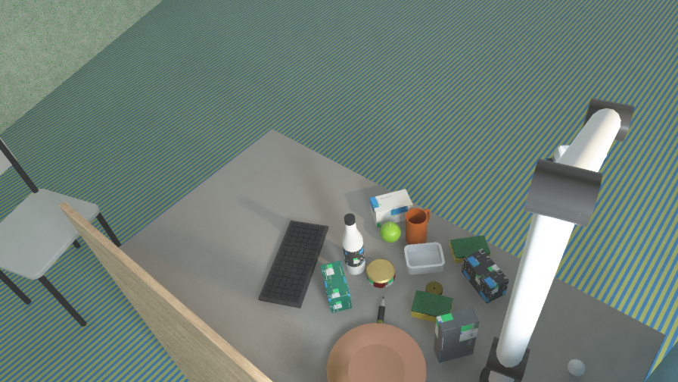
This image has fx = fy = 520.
Operator: Give me the depth of the marker at pixel 381,312.
Robot: 1.44 m.
Operator: Camera distance of the can at pixel 380,273?
Robot: Somewhere near 1.51 m.
Operator: Can you tell how far the surface at 343,367 is from the camera?
Robot: 1.36 m from the camera.
Operator: Work out how far the surface at 350,367 is from the marker at pixel 381,312.
Robot: approx 0.17 m
Operator: What's the z-distance of the surface at 11,228 from the camera?
Robot: Roughly 2.45 m from the viewpoint.
